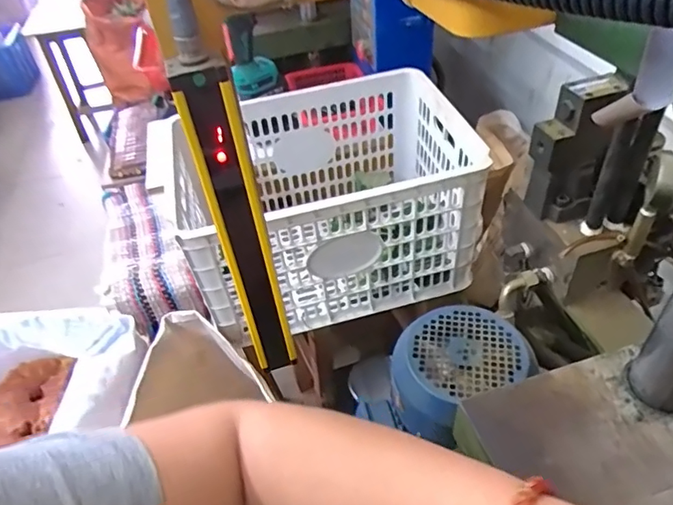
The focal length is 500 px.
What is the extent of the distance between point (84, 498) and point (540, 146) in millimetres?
658

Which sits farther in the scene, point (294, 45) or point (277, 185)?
point (294, 45)

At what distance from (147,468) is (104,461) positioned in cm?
2.1

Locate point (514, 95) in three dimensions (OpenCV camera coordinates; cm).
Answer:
(52.0, -46.0, 147.9)

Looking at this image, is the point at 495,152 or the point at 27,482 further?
the point at 495,152

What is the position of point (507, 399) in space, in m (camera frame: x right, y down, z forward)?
(0.142, 0.123, 0.420)

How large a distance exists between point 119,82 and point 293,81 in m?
1.64

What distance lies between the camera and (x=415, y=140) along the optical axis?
104.6cm

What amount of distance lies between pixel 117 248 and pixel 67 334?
238 millimetres

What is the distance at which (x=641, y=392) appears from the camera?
0.42 m

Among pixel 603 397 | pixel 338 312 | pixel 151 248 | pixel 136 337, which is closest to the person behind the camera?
pixel 603 397

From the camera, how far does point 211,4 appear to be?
0.839ft

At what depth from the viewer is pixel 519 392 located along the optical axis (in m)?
0.43

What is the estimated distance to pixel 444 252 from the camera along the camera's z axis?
34.43 inches

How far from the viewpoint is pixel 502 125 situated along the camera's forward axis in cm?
117.5

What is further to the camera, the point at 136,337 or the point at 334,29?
the point at 334,29

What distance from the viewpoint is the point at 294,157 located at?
1067 millimetres

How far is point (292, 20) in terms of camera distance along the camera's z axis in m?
1.19

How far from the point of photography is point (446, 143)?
0.92 meters

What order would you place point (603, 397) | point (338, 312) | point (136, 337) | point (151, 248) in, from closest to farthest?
1. point (603, 397)
2. point (338, 312)
3. point (136, 337)
4. point (151, 248)

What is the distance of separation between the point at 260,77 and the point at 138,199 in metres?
0.47

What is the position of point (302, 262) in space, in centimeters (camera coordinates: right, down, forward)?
(-5.4, 1.6, 80.3)

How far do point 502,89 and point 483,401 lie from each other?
1.30m
